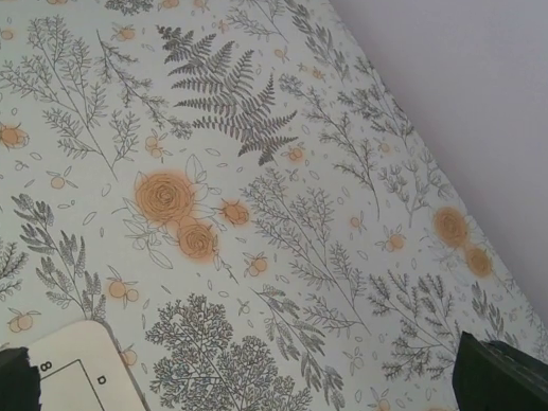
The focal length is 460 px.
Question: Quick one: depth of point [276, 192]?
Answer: Roughly 37.9 cm.

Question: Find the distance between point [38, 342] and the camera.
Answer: Roughly 27.7 cm.

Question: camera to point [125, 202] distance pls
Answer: Roughly 33.0 cm.

